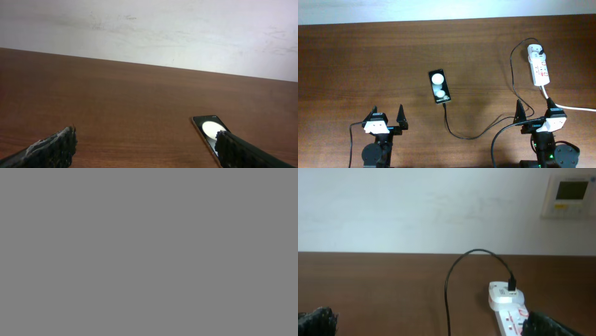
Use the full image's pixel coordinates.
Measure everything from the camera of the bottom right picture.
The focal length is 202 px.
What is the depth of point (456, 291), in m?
0.524
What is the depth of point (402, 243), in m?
0.693
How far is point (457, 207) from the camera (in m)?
0.632
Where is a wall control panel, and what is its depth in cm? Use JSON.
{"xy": [573, 194], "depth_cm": 59.3}
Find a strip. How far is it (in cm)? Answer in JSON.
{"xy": [508, 323], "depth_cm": 39.4}
